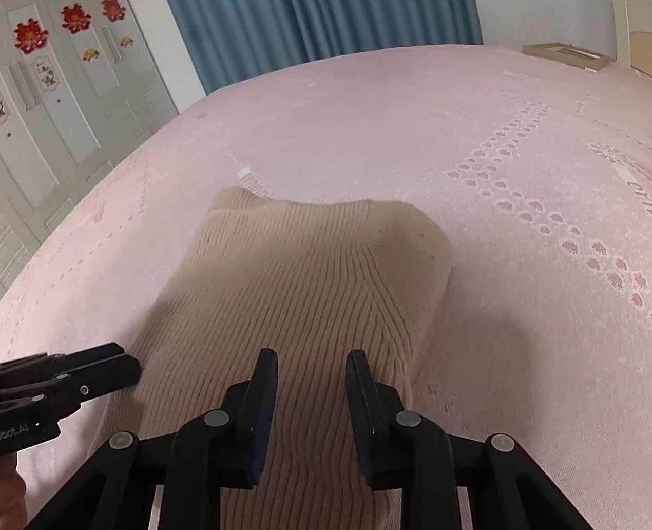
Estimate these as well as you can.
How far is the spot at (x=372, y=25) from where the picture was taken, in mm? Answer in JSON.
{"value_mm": 1422}
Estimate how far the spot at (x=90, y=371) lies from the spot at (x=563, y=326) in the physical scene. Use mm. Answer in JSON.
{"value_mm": 284}
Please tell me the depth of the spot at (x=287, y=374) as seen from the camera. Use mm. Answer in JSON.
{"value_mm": 139}
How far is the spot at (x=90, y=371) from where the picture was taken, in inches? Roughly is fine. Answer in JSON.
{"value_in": 5}
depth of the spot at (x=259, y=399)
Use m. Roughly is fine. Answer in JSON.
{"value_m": 0.09}
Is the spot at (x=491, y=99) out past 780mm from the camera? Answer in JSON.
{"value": false}
